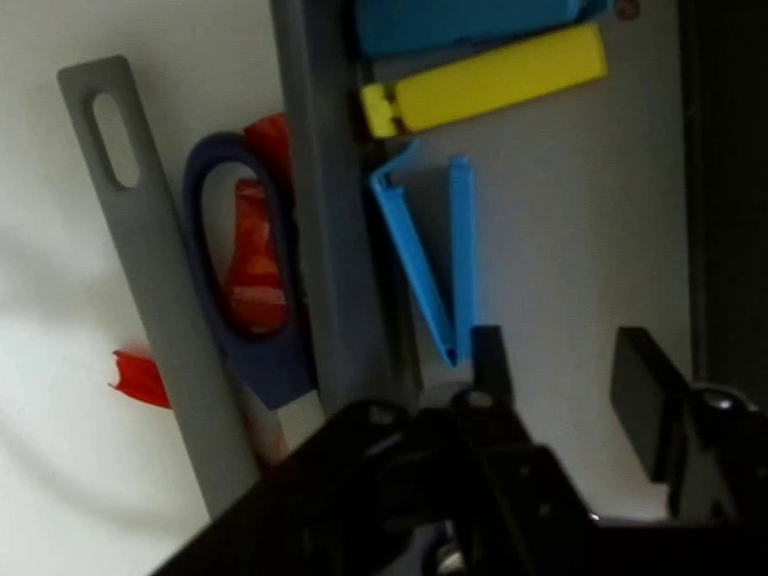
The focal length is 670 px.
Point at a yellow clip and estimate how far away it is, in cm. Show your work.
Location: (499, 79)
Edges: (367, 117), (602, 48)
Apparent span = sqrt((602 - 367)^2 + (117 - 48)^2) = 245 px
Physical span: about 6.2 cm
Depth = focal length * physical span / apparent span = 670 * 6.2 / 245 = 17.0 cm
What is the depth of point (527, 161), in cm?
18.8
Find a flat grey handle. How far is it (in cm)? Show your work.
Location: (166, 287)
Edges: (132, 295), (188, 276)
Apparent span = sqrt((188 - 132)^2 + (295 - 276)^2) = 59 px
Physical span: about 1.7 cm
Depth = focal length * physical span / apparent span = 670 * 1.7 / 59 = 19.3 cm
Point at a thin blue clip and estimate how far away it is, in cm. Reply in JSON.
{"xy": [463, 242], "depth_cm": 17.7}
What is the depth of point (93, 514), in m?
0.229
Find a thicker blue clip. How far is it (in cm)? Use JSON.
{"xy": [467, 7], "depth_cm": 15.5}
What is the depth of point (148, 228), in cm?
18.7
